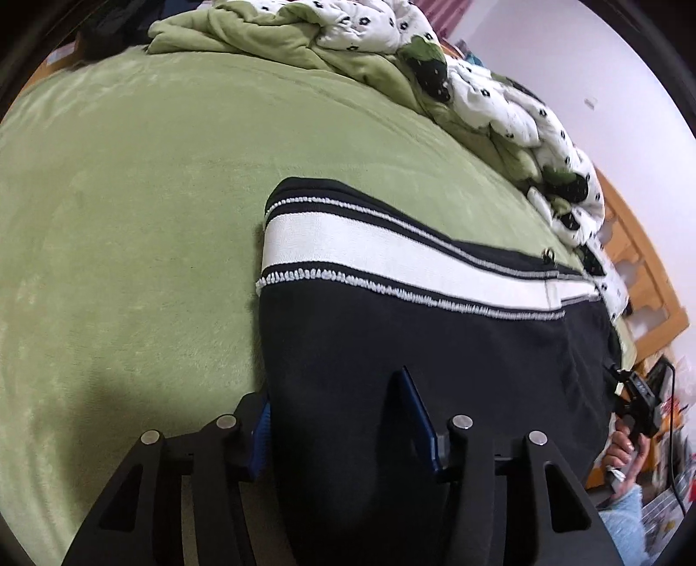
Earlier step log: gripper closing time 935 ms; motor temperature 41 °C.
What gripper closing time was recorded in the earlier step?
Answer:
The recorded gripper closing time was 935 ms.
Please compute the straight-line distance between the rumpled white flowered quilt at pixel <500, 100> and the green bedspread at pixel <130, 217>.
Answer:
Roughly 0.746 m
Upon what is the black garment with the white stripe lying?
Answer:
A green bed cover
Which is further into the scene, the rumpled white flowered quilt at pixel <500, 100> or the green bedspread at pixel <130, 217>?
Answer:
The rumpled white flowered quilt
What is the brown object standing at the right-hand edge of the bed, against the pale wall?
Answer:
A wooden headboard or bed rail
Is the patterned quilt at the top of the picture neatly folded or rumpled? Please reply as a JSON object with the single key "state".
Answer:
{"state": "rumpled"}
